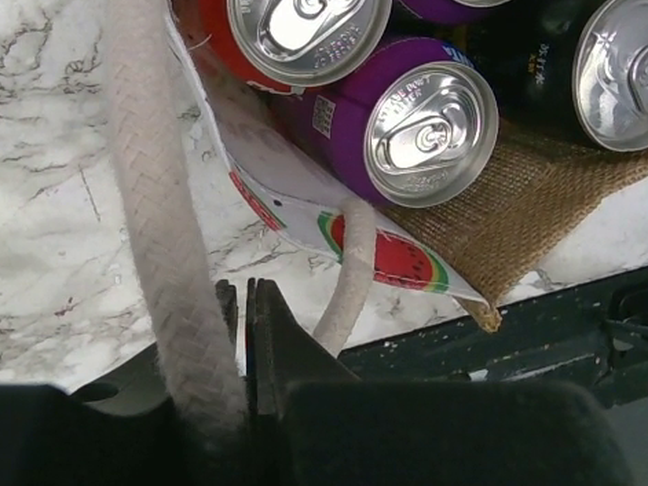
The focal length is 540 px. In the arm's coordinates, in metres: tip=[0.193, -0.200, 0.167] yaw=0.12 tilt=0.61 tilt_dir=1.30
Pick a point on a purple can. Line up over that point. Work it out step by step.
Purple can: pixel (406, 130)
Where the gripper would land: (179, 171)
Offset right in the image ≈ 0.068 m
Offset up in the image ≈ 0.036 m
Image right, in the arm's axes = (cos(yaw), sin(yaw)) = (cos(0.12), sin(0.12)) = (0.993, 0.120)
Image up, in the arm's axes = (-sin(yaw), cos(yaw)) = (-0.120, 0.993)
Move = offset right × image right + offset up × image up = 0.068 × (0.993, 0.120) + 0.036 × (-0.120, 0.993) = (0.063, 0.044) m
New position = tip + move = (0.193, -0.200) + (0.063, 0.044) = (0.256, -0.156) m
Distance to move = √(0.063² + 0.044²) = 0.077 m
Lined up before the move (within 0.02 m)? 0.077 ≥ 0.02, so no
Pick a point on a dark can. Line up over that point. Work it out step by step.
Dark can: pixel (592, 64)
Where the gripper would land: (179, 171)
Offset right in the image ≈ 0.113 m
Offset up in the image ≈ 0.059 m
Image right, in the arm's axes = (cos(yaw), sin(yaw)) = (cos(0.12), sin(0.12)) = (0.993, 0.120)
Image up, in the arm's axes = (-sin(yaw), cos(yaw)) = (-0.120, 0.993)
Move = offset right × image right + offset up × image up = 0.113 × (0.993, 0.120) + 0.059 × (-0.120, 0.993) = (0.105, 0.072) m
New position = tip + move = (0.193, -0.200) + (0.105, 0.072) = (0.298, -0.128) m
Distance to move = √(0.105² + 0.072²) = 0.127 m
Lined up before the move (within 0.02 m)? 0.127 ≥ 0.02, so no
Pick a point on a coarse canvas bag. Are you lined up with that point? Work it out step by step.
Coarse canvas bag: pixel (471, 247)
Where the gripper would land: (179, 171)
Offset right in the image ≈ 0.089 m
Offset up in the image ≈ -0.005 m
Image right, in the arm's axes = (cos(yaw), sin(yaw)) = (cos(0.12), sin(0.12)) = (0.993, 0.120)
Image up, in the arm's axes = (-sin(yaw), cos(yaw)) = (-0.120, 0.993)
Move = offset right × image right + offset up × image up = 0.089 × (0.993, 0.120) + (-0.005) × (-0.120, 0.993) = (0.089, 0.006) m
New position = tip + move = (0.193, -0.200) + (0.089, 0.006) = (0.282, -0.194) m
Distance to move = √(0.089² + 0.006²) = 0.089 m
Lined up (within 0.02 m)? 0.089 ≥ 0.02, so no
